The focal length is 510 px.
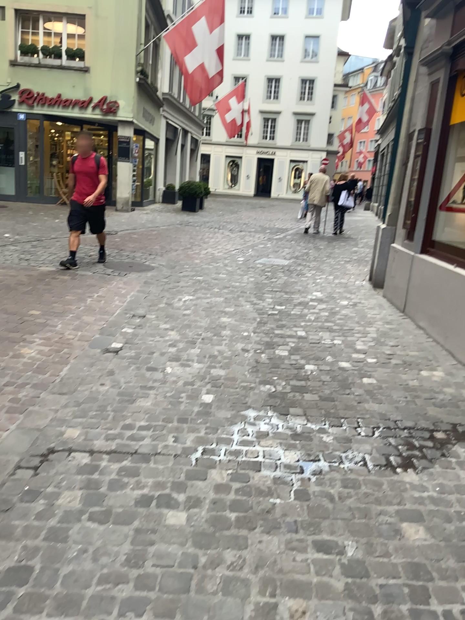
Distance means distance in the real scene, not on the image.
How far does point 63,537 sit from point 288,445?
3.88ft

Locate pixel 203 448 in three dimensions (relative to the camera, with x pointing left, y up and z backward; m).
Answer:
(0.14, -0.72, -2.57)

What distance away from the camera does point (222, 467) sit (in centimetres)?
241

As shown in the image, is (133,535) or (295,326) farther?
(295,326)

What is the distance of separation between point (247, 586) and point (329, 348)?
8.63ft

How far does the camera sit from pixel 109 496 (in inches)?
85.0

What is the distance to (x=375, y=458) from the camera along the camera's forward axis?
2.57 metres

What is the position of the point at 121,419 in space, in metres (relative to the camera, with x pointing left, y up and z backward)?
(0.61, -0.64, -2.84)

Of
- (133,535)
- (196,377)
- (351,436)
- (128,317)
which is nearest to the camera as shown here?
(133,535)

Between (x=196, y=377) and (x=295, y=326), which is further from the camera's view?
(x=295, y=326)

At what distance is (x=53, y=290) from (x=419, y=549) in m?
4.00

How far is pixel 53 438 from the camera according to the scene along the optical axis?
260 centimetres

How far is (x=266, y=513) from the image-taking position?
2098 mm

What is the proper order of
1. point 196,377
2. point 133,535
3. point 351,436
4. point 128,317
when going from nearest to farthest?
1. point 133,535
2. point 351,436
3. point 196,377
4. point 128,317

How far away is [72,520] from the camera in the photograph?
6.57ft

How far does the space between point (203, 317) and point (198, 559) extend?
9.84 ft

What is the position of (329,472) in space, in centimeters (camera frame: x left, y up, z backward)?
(-46, -80, -243)

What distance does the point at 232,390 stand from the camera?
130 inches

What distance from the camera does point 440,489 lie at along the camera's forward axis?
229 cm

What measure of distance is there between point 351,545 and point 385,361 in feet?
7.50

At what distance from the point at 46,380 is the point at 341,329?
8.46 feet

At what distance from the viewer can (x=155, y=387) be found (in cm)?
328
